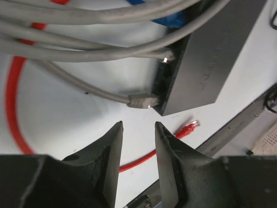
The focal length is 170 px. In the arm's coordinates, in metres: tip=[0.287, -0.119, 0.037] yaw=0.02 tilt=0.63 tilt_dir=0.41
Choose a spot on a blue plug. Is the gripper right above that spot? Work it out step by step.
Blue plug: at (173, 20)
Where the gripper would land: (121, 108)
Offset right in the picture ≈ 0.038 m
Offset up in the picture ≈ 0.079 m
Picture right, in the arm's axes = (cos(yaw), sin(yaw)) = (cos(0.02), sin(0.02)) = (1.000, 0.020)
Picture up, in the arm's axes = (-sin(yaw), cos(yaw)) = (-0.020, 1.000)
Move = offset right × picture right + offset up × picture up = 0.038 × (1.000, 0.020) + 0.079 × (-0.020, 1.000) = (0.036, 0.080) m
Target = tip + move = (0.287, -0.119) + (0.036, 0.080) = (0.323, -0.039) m
Distance to move = √(0.036² + 0.080²) = 0.088 m
Lined up (within 0.02 m)? 0.088 ≥ 0.02, so no
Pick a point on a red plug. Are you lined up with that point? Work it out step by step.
Red plug: at (188, 129)
Where the gripper would land: (121, 108)
Offset right in the picture ≈ 0.105 m
Offset up in the picture ≈ -0.084 m
Picture right, in the arm's axes = (cos(yaw), sin(yaw)) = (cos(0.02), sin(0.02)) = (1.000, 0.020)
Picture up, in the arm's axes = (-sin(yaw), cos(yaw)) = (-0.020, 1.000)
Move = offset right × picture right + offset up × picture up = 0.105 × (1.000, 0.020) + (-0.084) × (-0.020, 1.000) = (0.107, -0.082) m
Target = tip + move = (0.287, -0.119) + (0.107, -0.082) = (0.394, -0.201) m
Distance to move = √(0.107² + (-0.082)²) = 0.135 m
Lined up (within 0.02 m)? 0.135 ≥ 0.02, so no
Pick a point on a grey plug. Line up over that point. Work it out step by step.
Grey plug: at (142, 102)
Where the gripper would land: (121, 108)
Offset right in the picture ≈ 0.014 m
Offset up in the picture ≈ 0.012 m
Picture right, in the arm's axes = (cos(yaw), sin(yaw)) = (cos(0.02), sin(0.02)) = (1.000, 0.020)
Picture up, in the arm's axes = (-sin(yaw), cos(yaw)) = (-0.020, 1.000)
Move = offset right × picture right + offset up × picture up = 0.014 × (1.000, 0.020) + 0.012 × (-0.020, 1.000) = (0.014, 0.012) m
Target = tip + move = (0.287, -0.119) + (0.014, 0.012) = (0.301, -0.107) m
Distance to move = √(0.014² + 0.012²) = 0.018 m
Already lined up (within 0.02 m)? 0.018 < 0.02, so yes
